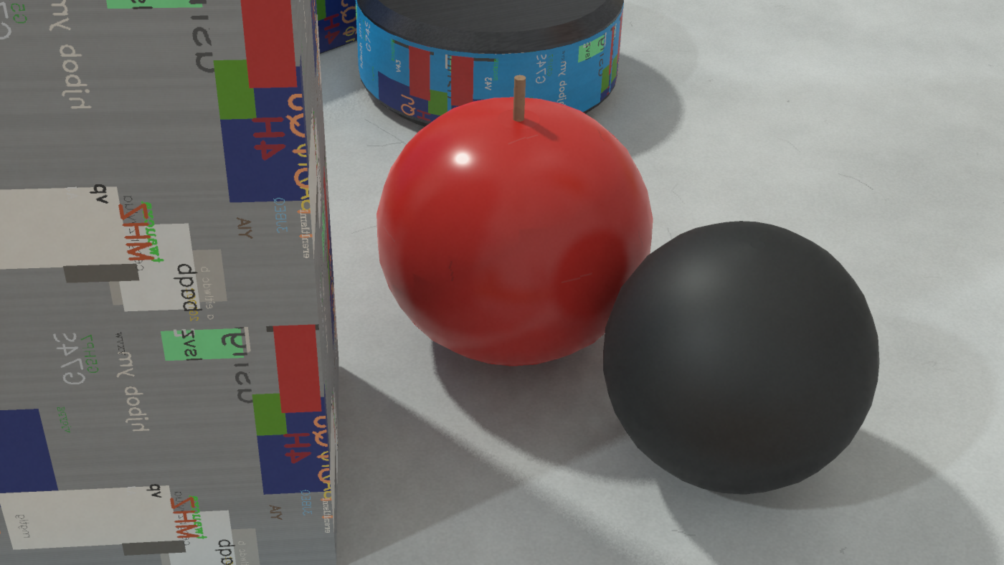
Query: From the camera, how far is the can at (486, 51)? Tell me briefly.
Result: 38.2 centimetres from the camera.
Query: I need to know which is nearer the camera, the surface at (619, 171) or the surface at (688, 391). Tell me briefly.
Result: The surface at (688, 391), by the look of it.
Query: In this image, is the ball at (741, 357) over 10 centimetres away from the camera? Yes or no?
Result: yes
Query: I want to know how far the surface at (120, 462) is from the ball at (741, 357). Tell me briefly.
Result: Close to 11.7 centimetres.
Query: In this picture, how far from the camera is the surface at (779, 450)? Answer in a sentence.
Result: I'd say 25.2 centimetres.
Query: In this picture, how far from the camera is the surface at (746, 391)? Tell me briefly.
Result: 24.6 centimetres from the camera.
